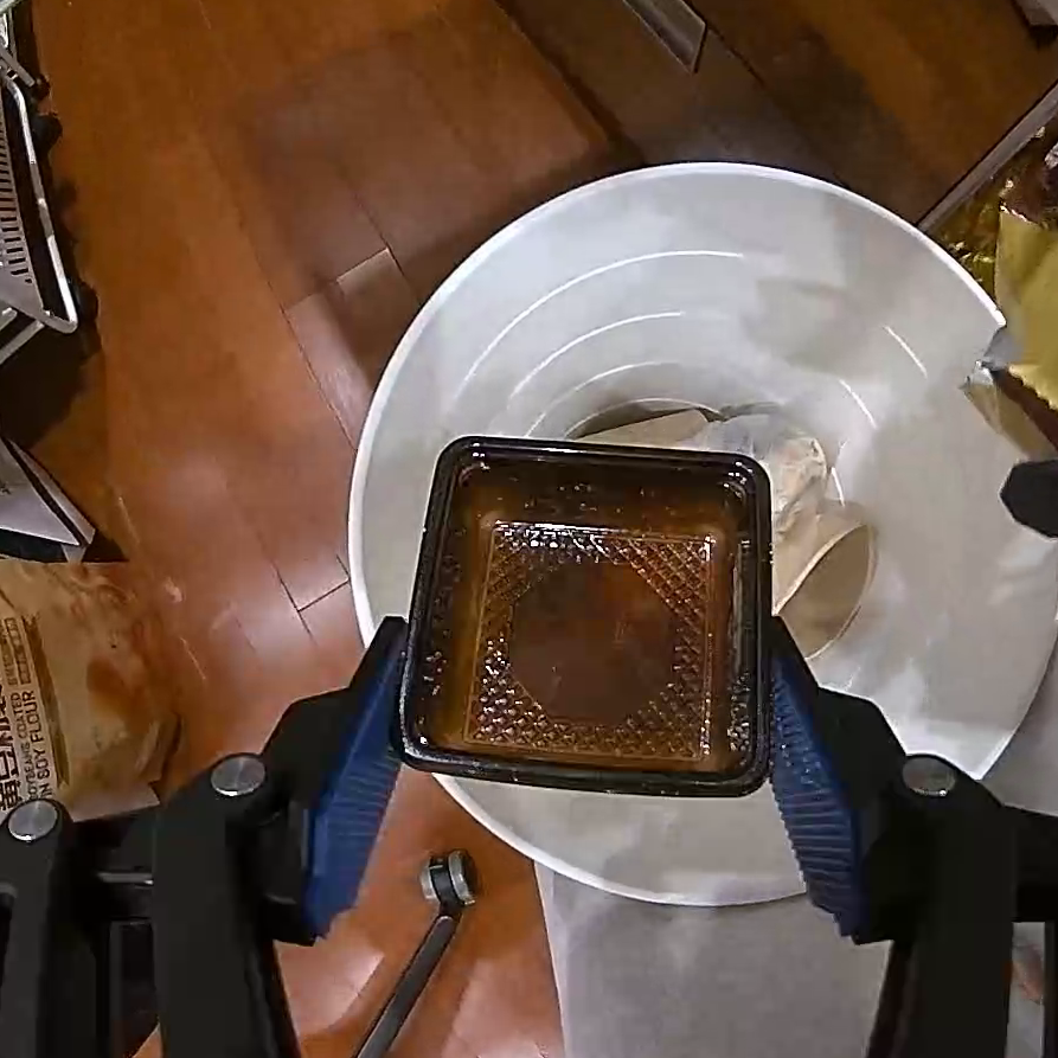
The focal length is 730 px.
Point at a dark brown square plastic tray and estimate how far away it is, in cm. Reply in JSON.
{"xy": [588, 619], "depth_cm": 10.8}
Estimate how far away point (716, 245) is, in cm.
30.1
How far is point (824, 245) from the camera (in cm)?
28.5
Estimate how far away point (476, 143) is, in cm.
79.5
